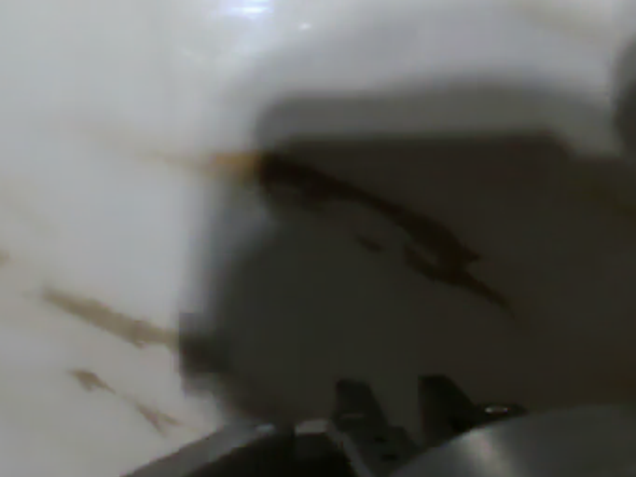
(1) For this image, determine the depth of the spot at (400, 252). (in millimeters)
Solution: 285 millimeters
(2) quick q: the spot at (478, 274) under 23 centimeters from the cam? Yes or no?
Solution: No
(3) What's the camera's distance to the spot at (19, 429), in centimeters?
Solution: 29.2 centimeters
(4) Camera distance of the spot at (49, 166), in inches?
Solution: 10.6 inches
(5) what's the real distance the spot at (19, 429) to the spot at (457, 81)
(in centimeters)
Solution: 19.1 centimeters
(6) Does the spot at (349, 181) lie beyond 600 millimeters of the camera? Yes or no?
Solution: No
